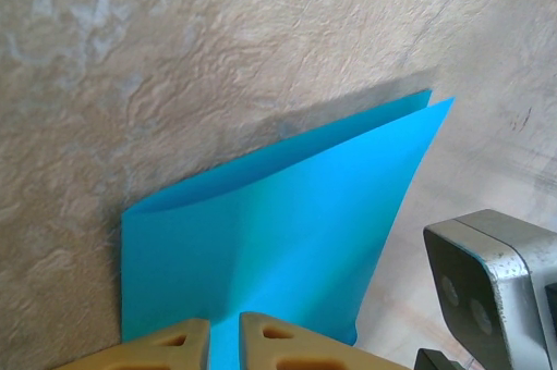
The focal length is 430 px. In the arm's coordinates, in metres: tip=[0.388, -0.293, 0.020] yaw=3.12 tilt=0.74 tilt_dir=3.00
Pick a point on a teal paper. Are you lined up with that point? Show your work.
Teal paper: pixel (277, 233)
Spot straight below the gripper: (215, 327)
Error right in the image ≈ 0.017 m
Error up in the image ≈ 0.019 m
Image right, in the arm's axes = (cos(yaw), sin(yaw)) = (cos(3.12), sin(3.12)) = (-1.000, 0.022)
Image up, in the arm's axes = (-sin(yaw), cos(yaw)) = (-0.022, -1.000)
Move = error right × image right + error up × image up = 0.017 × (-1.000, 0.022) + 0.019 × (-0.022, -1.000) = (-0.017, -0.019) m
Target = tip + move = (0.388, -0.293) + (-0.017, -0.019) = (0.371, -0.312) m
Distance to move = √((-0.017)² + (-0.019)²) = 0.025 m
Lined up (within 0.02 m)? 0.025 ≥ 0.02, so no
